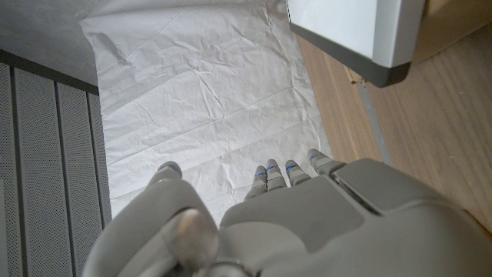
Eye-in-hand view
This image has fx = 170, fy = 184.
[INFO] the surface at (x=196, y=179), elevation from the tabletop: 45cm
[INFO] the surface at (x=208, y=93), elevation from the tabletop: 34cm
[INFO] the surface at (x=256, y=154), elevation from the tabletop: 22cm
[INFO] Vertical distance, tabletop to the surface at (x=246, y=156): 25cm
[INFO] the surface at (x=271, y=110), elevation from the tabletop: 14cm
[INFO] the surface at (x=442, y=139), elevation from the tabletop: 0cm
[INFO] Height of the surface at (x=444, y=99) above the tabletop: 0cm
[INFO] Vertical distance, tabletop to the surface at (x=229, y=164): 32cm
